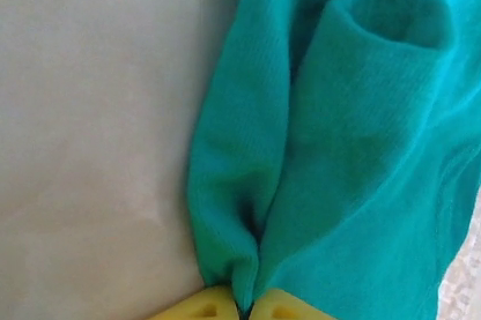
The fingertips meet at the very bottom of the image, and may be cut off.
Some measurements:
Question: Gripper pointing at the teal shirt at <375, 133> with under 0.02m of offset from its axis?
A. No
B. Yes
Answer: A

